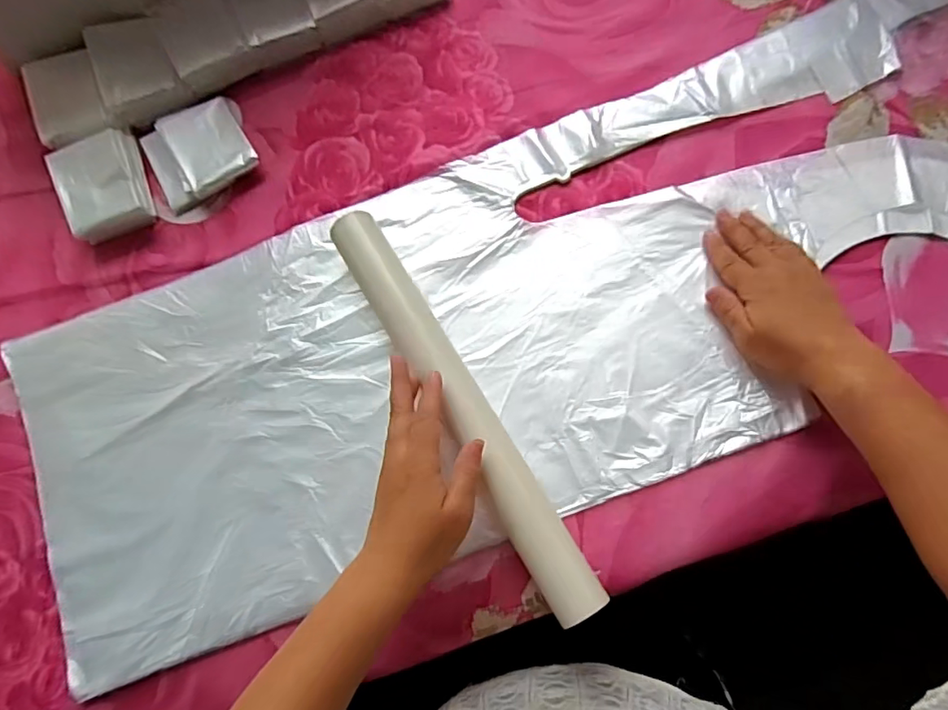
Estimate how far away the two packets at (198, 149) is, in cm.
48.0
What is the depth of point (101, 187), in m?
0.45
